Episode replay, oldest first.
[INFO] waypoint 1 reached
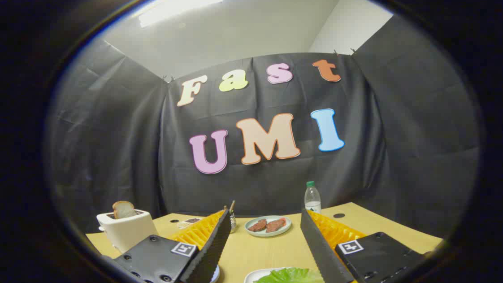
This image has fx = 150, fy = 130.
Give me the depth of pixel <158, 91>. 1107 millimeters
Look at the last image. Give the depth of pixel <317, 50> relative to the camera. 1299 millimeters
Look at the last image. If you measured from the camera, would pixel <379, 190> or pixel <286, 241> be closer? pixel <286, 241>
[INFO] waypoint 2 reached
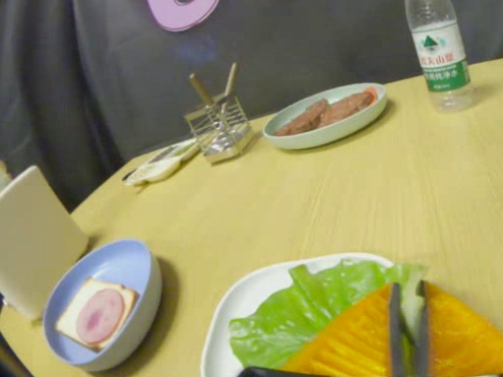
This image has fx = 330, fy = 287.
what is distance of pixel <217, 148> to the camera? 590 millimeters
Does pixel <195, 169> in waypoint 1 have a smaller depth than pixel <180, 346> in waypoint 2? no
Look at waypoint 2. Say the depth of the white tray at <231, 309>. 237 millimeters
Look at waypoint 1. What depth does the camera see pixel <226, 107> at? 1048 millimeters
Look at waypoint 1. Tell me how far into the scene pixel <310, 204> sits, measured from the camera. 465 millimeters
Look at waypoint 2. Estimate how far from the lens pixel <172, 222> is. 478 millimeters
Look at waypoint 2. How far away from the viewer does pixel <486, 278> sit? 152 millimeters
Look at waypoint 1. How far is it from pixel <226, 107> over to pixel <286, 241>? 996 millimeters
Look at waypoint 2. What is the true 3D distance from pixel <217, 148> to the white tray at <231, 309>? 396 millimeters
